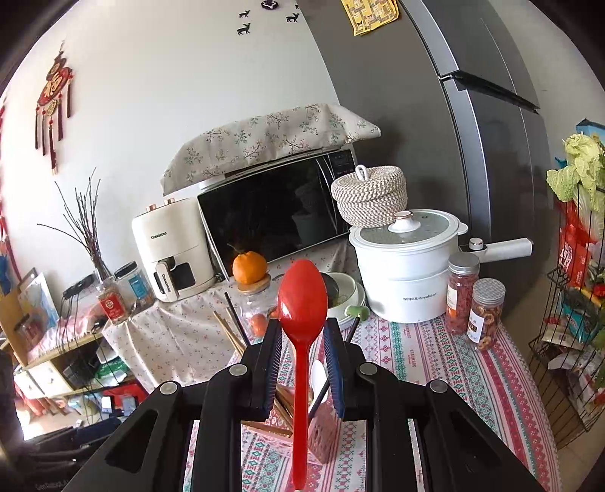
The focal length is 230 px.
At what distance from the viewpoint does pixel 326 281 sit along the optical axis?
49.7 cm

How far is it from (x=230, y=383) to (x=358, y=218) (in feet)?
1.48

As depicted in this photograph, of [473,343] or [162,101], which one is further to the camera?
[162,101]

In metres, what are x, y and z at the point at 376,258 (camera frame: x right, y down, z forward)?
(0.127, -0.014, 0.397)

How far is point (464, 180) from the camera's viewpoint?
0.46m

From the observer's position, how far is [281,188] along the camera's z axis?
592 mm

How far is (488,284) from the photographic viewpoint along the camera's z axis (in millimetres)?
283

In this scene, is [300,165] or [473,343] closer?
[473,343]

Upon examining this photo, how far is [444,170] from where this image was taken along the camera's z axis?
0.51 metres

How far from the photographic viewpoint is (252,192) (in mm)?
570

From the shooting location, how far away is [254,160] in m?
0.53

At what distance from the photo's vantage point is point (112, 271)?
2.501ft

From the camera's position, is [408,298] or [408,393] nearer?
[408,393]

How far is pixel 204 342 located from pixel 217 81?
101.1cm

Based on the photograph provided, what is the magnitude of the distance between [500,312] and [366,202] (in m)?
0.32

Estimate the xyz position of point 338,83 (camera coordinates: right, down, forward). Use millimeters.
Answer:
(145, -761, 744)

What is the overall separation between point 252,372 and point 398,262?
0.35 m
